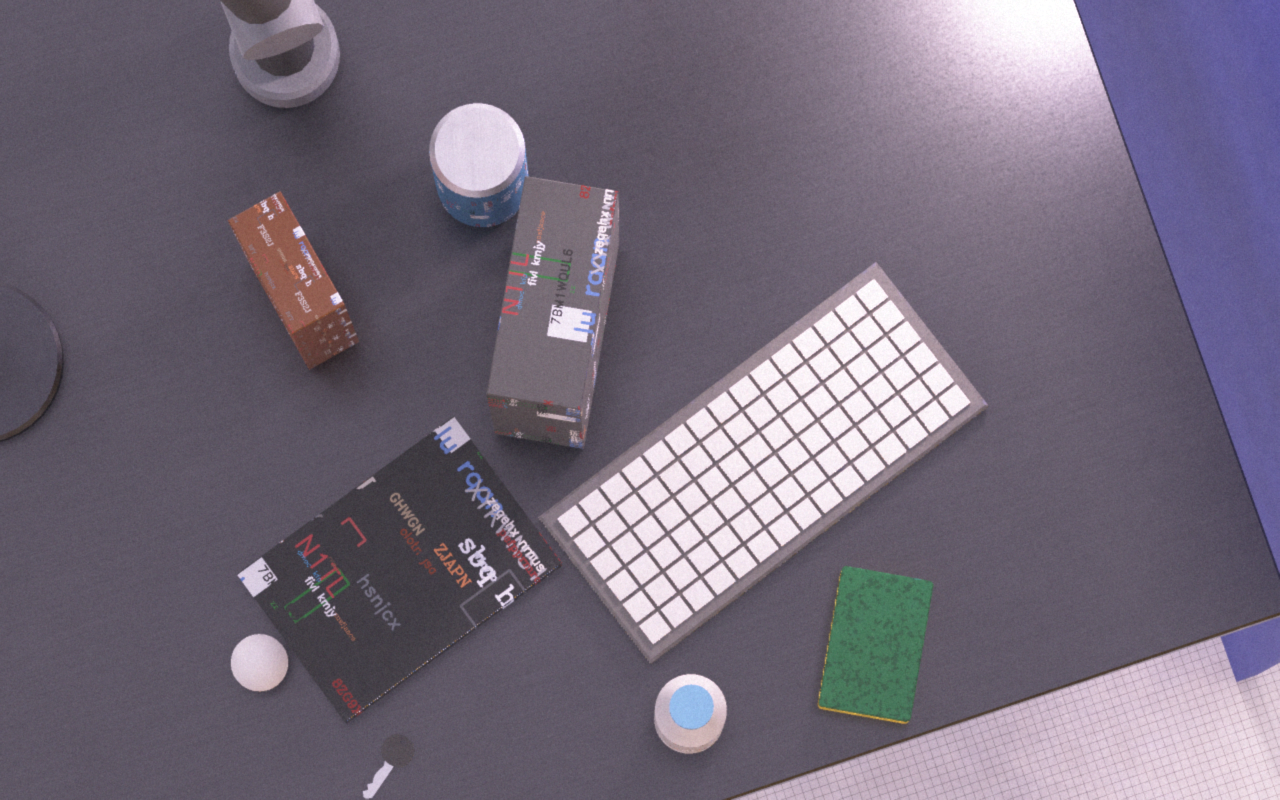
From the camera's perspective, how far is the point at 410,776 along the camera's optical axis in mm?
3059

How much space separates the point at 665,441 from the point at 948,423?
200 millimetres

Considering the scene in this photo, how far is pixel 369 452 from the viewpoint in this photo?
10.141ft

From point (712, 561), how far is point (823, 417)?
12.9 cm

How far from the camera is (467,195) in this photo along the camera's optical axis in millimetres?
2997

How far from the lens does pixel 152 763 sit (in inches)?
120.45

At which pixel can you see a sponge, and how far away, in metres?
(875,644), 3.048 metres

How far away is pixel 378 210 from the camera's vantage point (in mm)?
3115

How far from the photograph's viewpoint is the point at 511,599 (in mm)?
3055

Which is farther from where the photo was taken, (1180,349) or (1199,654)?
(1199,654)

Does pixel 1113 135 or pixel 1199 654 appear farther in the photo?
pixel 1199 654

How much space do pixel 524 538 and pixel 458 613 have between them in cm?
7.0

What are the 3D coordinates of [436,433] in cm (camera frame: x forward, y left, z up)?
(307.1, 14.3, -2.4)

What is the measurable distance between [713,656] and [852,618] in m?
0.10

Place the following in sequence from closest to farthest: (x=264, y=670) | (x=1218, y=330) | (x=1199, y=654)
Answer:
(x=264, y=670) → (x=1218, y=330) → (x=1199, y=654)

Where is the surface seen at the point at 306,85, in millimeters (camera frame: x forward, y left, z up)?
(3092, 236, 223)

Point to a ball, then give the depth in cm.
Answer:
[259, 662], 303.0 cm

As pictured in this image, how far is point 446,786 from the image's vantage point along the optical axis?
10.032ft

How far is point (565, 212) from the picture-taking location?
2.91 m
